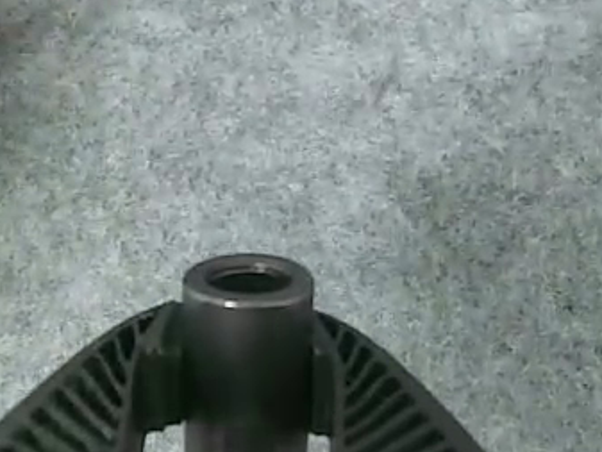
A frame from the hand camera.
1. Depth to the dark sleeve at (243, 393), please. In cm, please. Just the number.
11.9
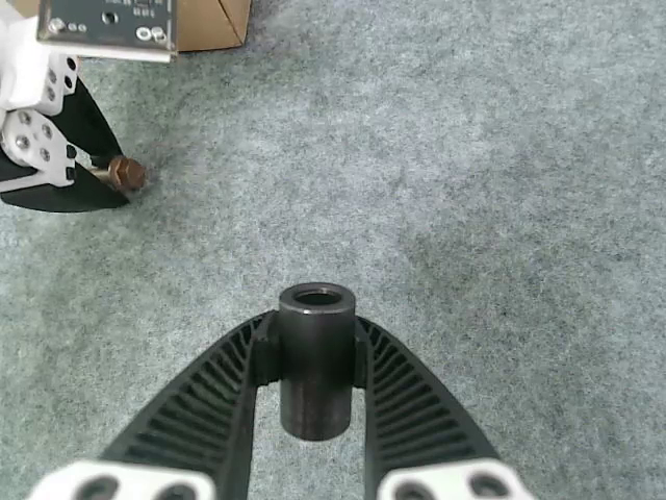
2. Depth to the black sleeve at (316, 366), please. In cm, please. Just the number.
11.8
